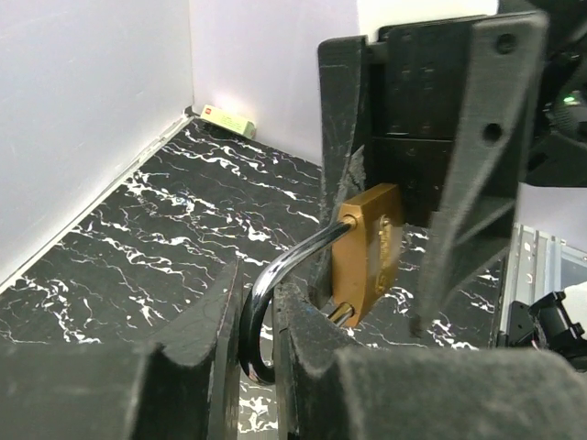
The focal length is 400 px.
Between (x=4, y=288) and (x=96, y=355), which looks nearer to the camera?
(x=96, y=355)

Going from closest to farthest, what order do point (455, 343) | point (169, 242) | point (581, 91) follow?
point (581, 91), point (455, 343), point (169, 242)

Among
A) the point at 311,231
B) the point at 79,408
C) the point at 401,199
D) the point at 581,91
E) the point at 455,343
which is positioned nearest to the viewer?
the point at 79,408

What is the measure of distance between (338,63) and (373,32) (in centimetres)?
2.5

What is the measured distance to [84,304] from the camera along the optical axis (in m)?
0.580

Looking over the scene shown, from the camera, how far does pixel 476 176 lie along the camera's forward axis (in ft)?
0.506

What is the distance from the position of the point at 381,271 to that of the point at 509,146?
73mm

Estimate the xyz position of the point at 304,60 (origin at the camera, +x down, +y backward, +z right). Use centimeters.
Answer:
(-29.9, -75.1, 2.0)

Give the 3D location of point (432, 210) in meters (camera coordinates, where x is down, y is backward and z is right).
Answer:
(-0.005, -0.204, 0.069)

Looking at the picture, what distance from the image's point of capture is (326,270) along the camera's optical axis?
6.78 inches

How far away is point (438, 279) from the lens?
0.154 m

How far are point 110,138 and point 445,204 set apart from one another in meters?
0.709

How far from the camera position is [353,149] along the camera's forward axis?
18.1cm

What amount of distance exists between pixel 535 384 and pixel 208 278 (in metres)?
0.636

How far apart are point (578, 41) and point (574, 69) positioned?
0.015 m

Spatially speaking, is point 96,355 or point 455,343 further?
point 455,343

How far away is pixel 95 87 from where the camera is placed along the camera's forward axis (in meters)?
0.644

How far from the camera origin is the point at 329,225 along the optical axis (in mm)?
169

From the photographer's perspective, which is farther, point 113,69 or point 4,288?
point 113,69

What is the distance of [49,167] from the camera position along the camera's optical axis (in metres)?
0.613

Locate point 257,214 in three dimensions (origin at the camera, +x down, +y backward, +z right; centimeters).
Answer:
(-1.1, -74.5, -6.9)

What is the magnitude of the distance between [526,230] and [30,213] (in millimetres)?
902

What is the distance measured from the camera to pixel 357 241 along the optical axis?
16.7 centimetres
